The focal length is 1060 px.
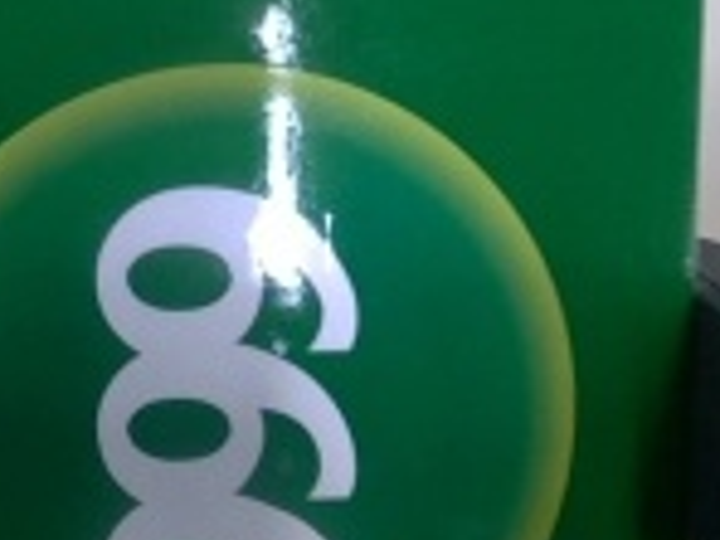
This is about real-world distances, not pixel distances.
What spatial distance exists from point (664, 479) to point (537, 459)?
0.037 ft

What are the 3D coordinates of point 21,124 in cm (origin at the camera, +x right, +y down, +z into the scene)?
(-2.4, -1.1, 7.4)

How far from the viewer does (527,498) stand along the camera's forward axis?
0.285 ft

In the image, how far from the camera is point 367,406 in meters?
0.08

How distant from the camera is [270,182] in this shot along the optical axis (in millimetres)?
78

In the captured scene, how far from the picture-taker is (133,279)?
0.251ft

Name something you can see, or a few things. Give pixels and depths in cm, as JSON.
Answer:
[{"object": "green box", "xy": [221, 342], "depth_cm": 7.8}]

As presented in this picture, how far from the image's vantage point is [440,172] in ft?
0.27

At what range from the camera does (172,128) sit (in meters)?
0.08

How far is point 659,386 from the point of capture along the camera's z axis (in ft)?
0.29

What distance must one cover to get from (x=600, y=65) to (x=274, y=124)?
0.03m

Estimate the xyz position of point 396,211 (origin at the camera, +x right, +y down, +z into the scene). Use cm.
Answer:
(0.2, -0.4, 8.0)

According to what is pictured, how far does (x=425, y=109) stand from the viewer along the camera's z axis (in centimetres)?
8.0

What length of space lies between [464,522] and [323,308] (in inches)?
0.79
